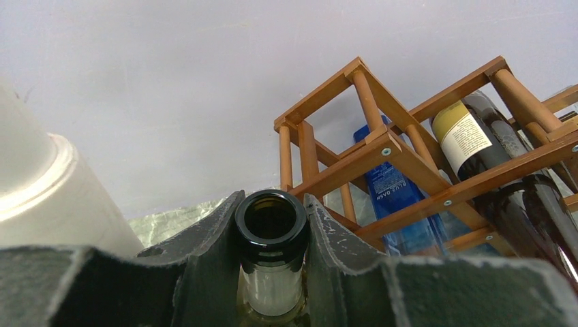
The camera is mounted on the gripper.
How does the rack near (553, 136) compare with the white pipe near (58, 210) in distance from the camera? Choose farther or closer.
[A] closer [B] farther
B
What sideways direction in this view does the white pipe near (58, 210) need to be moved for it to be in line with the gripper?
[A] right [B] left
A
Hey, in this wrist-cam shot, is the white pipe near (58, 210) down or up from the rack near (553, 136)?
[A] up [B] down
B
